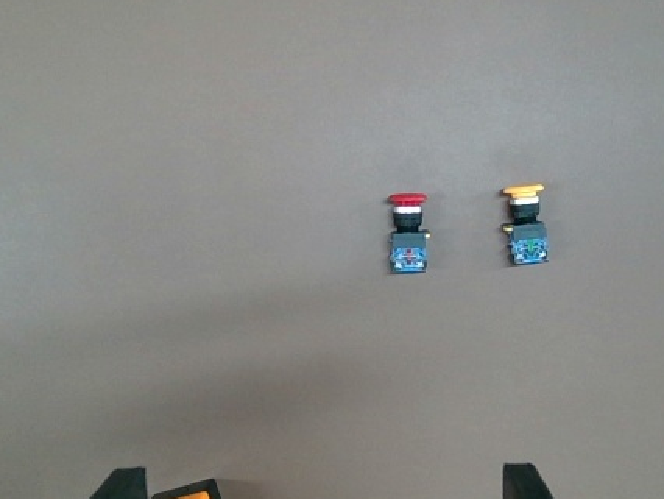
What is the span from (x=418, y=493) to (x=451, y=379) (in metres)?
0.129

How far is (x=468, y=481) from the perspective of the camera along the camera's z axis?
62.8 cm

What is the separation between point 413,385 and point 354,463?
0.345 feet

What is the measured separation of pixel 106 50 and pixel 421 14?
320mm

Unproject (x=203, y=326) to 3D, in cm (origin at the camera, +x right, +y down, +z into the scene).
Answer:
(-13.4, 8.1, 63.7)

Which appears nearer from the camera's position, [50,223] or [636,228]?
[636,228]

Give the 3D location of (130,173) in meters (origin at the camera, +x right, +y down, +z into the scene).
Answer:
(-0.207, -0.078, 0.631)

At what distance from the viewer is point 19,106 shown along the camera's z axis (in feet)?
2.083

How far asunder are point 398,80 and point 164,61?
237mm

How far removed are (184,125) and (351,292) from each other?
0.241 meters

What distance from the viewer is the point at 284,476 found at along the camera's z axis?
642 millimetres

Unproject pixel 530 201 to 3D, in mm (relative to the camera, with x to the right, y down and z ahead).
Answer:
(194, -46, 580)

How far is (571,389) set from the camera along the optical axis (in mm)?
614

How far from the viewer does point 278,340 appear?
63.2cm

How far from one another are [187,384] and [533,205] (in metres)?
0.400

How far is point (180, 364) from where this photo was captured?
0.641m

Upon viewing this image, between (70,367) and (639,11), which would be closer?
(639,11)

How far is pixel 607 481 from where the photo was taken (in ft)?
2.026

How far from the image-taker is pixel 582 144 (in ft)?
1.956

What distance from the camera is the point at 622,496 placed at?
24.30 inches

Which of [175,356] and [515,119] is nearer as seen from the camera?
[515,119]
